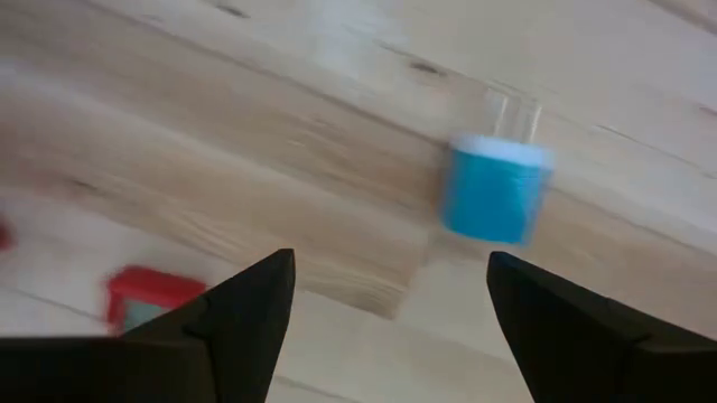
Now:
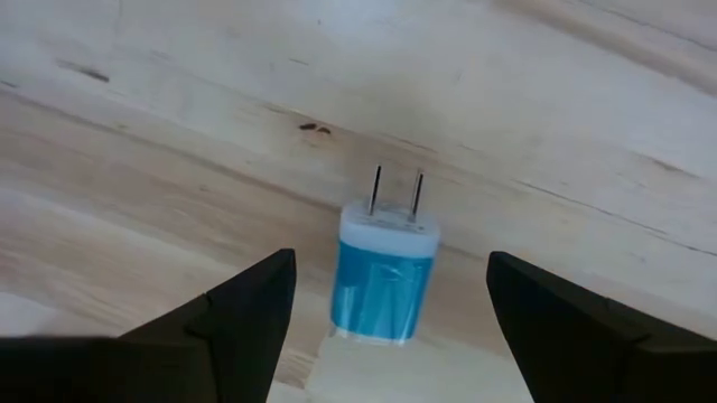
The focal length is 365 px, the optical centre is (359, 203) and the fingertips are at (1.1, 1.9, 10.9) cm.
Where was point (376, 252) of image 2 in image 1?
[497, 159]
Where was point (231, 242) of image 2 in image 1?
[342, 173]
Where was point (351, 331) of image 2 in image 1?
[468, 236]
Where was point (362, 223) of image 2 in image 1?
[483, 137]
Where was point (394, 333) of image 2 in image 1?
[514, 233]
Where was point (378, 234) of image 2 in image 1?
[497, 145]
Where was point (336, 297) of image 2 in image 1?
[456, 204]
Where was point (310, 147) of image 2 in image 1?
[422, 85]
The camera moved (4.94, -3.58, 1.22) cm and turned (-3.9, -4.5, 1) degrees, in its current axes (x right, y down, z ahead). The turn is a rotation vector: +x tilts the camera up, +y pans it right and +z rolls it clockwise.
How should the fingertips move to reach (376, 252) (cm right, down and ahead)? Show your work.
In image 1: (497, 159)
Lens distortion: small
With the camera's turn undone = (497, 159) rotated by (3.9, 4.5, -1) degrees = (532, 129)
Parallax in x = 532 - 376 = 156 px
Pixels from centre = 532 - 359 = 173 px
Depth = (focal length * move right - pixels from centre * move ahead) / parallax = (365 * 4.94 - 173 * 1.22) / 156 = (1803.1 - 211.06) / 156 = 1592.04 / 156 = 10.2 cm
Right of the camera = (x - centre x) * depth / focal length = (376 - 359) * 10.2 / 365 = 0.5 cm
Down from the camera = (y - centre y) * depth / focal length = (252 - 203) * 10.2 / 365 = 1.4 cm
From the fingertips = (right, down, depth) - fingertips = (0.5, 1.4, 10.2) - (1.1, 1.9, 10.9) = (-0.6, -0.5, -0.7) cm
Between the fingers? yes
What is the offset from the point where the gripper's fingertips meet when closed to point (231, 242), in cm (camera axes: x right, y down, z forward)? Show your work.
In image 1: (342, 173)
Lens distortion: small
With the camera's turn undone = (342, 173) rotated by (3.9, 4.5, -1) degrees = (370, 148)
Parallax in x = 370 - 231 = 139 px
Pixels from centre = 370 - 359 = 11 px
Depth = (focal length * move right - pixels from centre * move ahead) / parallax = (365 * 4.94 - 11 * 1.22) / 139 = (1803.1 - 13.42) / 139 = 1789.68 / 139 = 12.9 cm
Right of the camera = (x - centre x) * depth / focal length = (231 - 359) * 12.9 / 365 = -4.5 cm
Down from the camera = (y - centre y) * depth / focal length = (242 - 203) * 12.9 / 365 = 1.4 cm
From the fingertips = (right, down, depth) - fingertips = (-4.5, 1.4, 12.9) - (1.1, 1.9, 10.9) = (-5.6, -0.5, 2.0) cm
Between the fingers? no
